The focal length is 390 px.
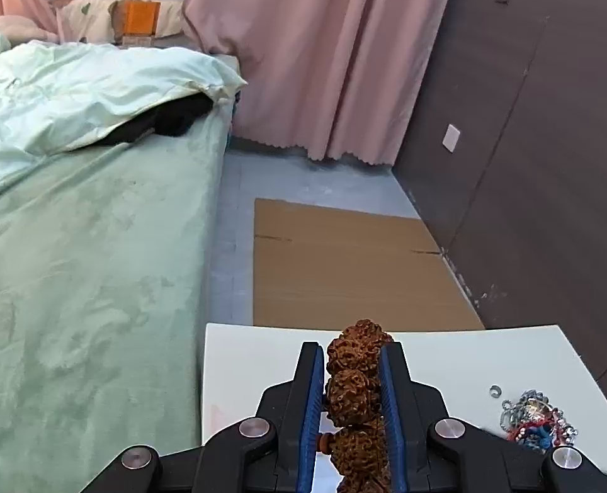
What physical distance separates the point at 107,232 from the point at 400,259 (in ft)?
3.439

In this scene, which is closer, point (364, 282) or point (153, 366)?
point (153, 366)

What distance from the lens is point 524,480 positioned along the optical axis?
0.059 metres

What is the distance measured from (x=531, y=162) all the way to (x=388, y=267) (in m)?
0.570

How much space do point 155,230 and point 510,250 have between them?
37.90 inches

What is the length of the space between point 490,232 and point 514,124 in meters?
0.351

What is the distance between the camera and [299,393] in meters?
0.094

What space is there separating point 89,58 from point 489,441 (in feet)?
3.793

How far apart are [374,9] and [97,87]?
115.2cm

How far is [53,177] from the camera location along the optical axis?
49.2 cm

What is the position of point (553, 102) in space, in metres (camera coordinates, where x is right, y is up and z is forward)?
(0.678, 0.407, 0.860)

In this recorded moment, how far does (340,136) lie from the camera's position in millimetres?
1693

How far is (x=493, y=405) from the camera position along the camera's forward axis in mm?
328

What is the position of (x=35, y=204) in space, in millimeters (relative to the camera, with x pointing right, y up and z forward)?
(-368, 57, 436)

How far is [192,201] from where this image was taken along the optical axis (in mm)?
536

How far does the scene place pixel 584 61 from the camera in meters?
0.735

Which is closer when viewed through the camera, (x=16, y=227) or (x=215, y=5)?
(x=16, y=227)

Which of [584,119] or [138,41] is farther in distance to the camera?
[138,41]

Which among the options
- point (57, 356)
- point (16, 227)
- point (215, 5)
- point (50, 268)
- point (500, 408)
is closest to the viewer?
point (57, 356)

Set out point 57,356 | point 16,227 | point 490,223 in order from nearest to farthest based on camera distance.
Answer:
point 57,356, point 16,227, point 490,223

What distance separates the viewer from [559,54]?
821mm

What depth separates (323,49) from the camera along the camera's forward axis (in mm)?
1450

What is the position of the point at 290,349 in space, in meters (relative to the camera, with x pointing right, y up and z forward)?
(-0.013, -0.095, 0.350)
